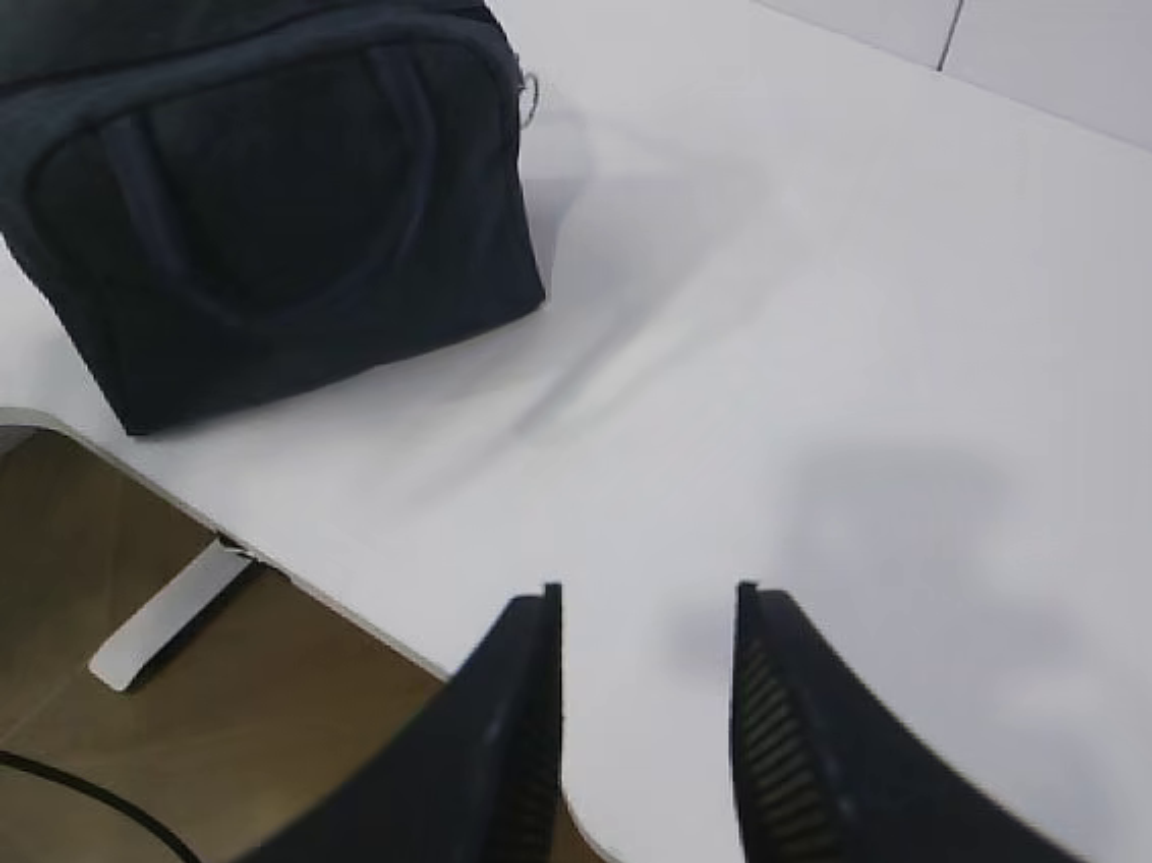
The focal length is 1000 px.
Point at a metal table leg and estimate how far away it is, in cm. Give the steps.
Location: (174, 613)
Opposite edges: (156, 595), (191, 634)
Apparent size = √((191 - 156)² + (634 - 595)²) = 52 px
Actual size ≈ 6.8 cm
Depth = focal length · actual size / apparent size = 1000 · 6.8 / 52 = 130.8 cm
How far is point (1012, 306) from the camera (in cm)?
59.8
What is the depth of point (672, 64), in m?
0.73
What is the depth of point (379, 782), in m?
0.08
